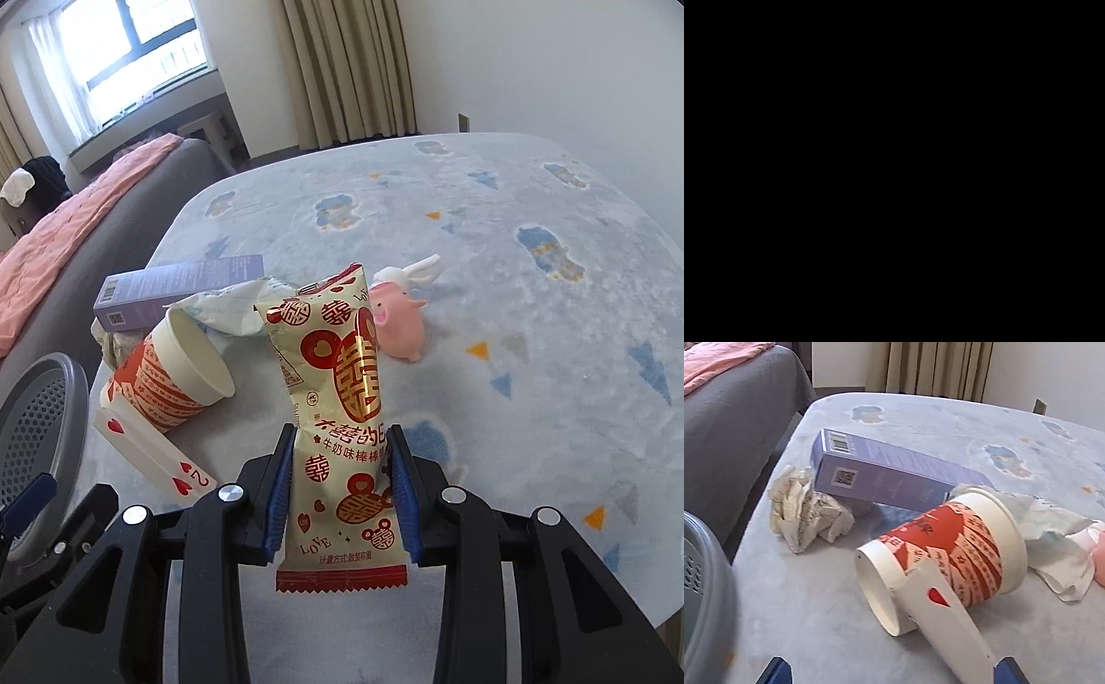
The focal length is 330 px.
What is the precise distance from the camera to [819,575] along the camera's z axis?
220mm

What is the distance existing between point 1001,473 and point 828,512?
22.4 centimetres

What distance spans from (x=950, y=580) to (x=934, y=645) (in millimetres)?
35

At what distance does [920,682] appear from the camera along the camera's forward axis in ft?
0.527

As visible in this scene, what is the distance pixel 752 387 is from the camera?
2.420 ft

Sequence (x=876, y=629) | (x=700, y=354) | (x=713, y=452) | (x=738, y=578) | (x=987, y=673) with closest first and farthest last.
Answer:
(x=987, y=673), (x=876, y=629), (x=738, y=578), (x=713, y=452), (x=700, y=354)

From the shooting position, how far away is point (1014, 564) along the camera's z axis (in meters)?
0.173

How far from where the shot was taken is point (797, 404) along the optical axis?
3.762 feet

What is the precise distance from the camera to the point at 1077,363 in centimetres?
102.2

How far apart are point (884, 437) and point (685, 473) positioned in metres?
0.327

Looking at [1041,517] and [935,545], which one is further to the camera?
[1041,517]

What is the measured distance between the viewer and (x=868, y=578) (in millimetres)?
191

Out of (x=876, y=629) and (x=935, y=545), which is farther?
(x=876, y=629)

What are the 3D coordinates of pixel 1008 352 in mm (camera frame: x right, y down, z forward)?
(601, -913, 1589)

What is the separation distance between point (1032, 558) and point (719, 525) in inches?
22.16

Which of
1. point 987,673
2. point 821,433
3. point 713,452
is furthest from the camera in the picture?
point 713,452

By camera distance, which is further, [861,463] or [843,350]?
[843,350]

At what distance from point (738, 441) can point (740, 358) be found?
0.298 metres

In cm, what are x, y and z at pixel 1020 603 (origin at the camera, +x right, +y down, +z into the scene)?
(8.8, 6.0, 21.3)

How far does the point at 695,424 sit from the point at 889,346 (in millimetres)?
1545

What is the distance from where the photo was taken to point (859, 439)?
24.6 centimetres

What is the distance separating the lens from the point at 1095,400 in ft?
3.097

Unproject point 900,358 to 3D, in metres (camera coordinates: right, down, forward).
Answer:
(0.036, -0.924, 1.805)
